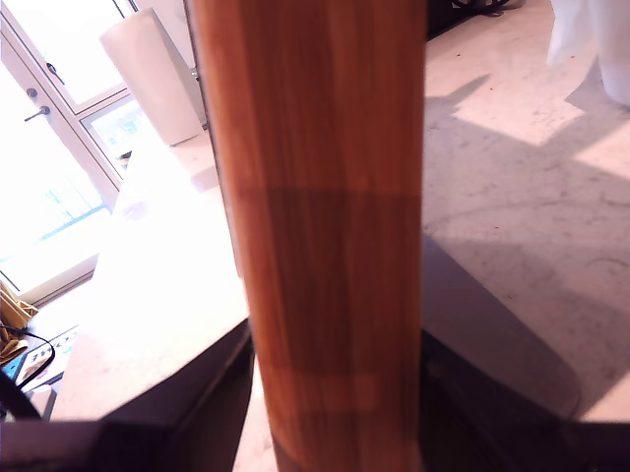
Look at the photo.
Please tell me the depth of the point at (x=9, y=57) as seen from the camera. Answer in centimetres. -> Estimated at 232.0 cm.
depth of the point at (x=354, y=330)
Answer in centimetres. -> Around 8.7 cm.
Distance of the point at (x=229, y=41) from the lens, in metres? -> About 0.066 m.
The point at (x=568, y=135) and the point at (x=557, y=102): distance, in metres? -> ~0.058 m
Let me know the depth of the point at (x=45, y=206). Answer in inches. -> It's roughly 103.2 in from the lens.
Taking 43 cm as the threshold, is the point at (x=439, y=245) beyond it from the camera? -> No.
